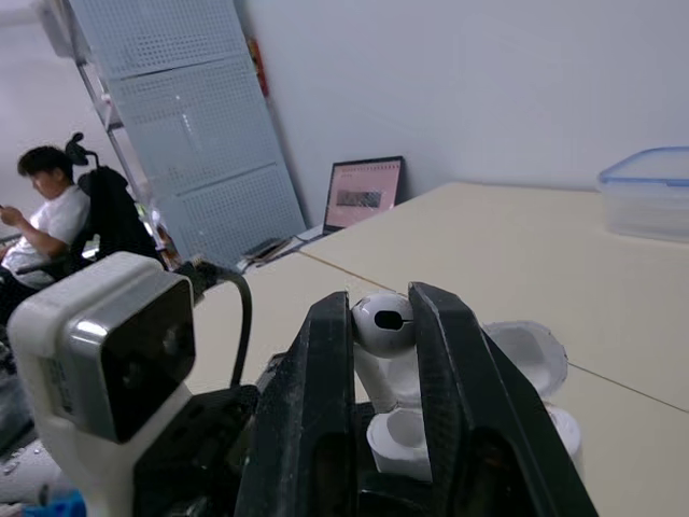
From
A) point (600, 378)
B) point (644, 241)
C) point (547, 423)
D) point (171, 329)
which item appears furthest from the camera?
point (644, 241)

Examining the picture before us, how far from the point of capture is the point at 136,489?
0.130 m

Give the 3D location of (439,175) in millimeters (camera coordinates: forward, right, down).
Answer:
(893, 201, -180)

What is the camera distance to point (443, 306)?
0.084m

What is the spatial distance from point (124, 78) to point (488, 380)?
4.642 feet

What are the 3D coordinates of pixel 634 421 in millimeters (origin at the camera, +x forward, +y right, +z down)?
(269, 187, 104)

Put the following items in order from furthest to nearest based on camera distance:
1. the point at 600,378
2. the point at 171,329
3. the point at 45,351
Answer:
the point at 600,378, the point at 171,329, the point at 45,351

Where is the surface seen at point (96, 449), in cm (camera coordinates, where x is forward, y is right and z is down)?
(12.4, -7.3, 5.6)

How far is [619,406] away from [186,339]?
11.29 inches

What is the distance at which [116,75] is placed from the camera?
1.188m

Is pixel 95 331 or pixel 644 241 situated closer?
pixel 95 331

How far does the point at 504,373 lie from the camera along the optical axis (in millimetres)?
67

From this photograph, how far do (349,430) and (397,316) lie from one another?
38 mm

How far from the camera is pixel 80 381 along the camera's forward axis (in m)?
0.112

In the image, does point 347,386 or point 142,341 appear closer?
point 347,386

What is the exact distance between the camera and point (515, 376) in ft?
0.220

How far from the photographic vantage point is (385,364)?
102mm

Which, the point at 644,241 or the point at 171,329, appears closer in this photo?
the point at 171,329

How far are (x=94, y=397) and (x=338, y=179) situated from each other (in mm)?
1089

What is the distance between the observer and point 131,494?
13.0cm

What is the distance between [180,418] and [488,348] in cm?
12.0

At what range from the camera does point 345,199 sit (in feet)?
3.748

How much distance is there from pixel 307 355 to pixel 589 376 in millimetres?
318
